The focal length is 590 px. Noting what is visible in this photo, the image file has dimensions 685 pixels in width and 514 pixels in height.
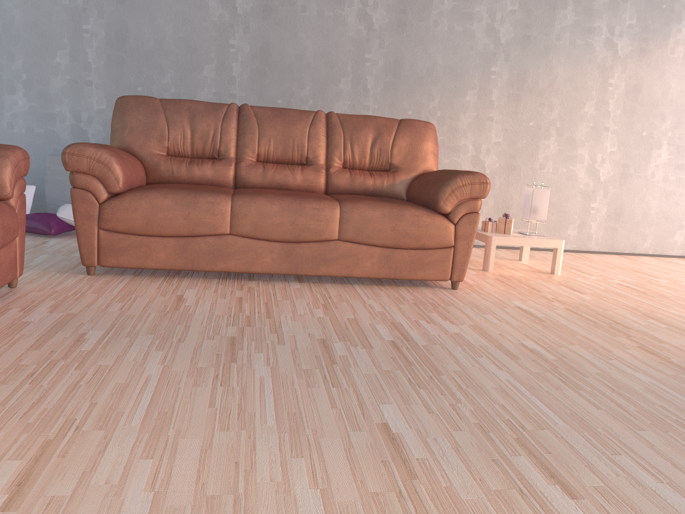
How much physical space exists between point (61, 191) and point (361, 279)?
8.01 ft

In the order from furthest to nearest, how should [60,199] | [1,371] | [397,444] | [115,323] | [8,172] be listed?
1. [60,199]
2. [8,172]
3. [115,323]
4. [1,371]
5. [397,444]

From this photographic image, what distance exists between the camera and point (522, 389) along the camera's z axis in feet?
6.13

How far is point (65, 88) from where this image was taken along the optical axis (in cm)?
438

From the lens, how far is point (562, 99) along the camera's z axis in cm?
498

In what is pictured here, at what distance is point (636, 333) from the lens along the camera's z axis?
265 centimetres

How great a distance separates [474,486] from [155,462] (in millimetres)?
693

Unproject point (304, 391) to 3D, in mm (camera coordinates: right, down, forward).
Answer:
(-112, 391, 1730)

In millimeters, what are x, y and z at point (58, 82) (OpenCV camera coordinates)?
(-2092, -1284, 4370)

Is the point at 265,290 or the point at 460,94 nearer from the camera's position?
the point at 265,290

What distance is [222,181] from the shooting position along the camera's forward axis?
11.6ft

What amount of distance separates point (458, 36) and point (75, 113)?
9.91ft

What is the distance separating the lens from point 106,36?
4365 mm

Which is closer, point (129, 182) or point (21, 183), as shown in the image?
point (21, 183)

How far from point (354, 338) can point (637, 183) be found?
4.01m

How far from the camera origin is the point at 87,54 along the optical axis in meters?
4.37

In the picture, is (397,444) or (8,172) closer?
(397,444)

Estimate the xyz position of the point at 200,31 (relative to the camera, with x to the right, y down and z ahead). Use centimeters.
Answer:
(-107, -170, 446)

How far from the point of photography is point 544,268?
167 inches

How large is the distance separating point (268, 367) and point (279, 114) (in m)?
2.22

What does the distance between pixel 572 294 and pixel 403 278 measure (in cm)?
103

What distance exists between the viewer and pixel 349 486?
1248 mm

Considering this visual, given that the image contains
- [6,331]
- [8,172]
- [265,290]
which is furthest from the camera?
[265,290]
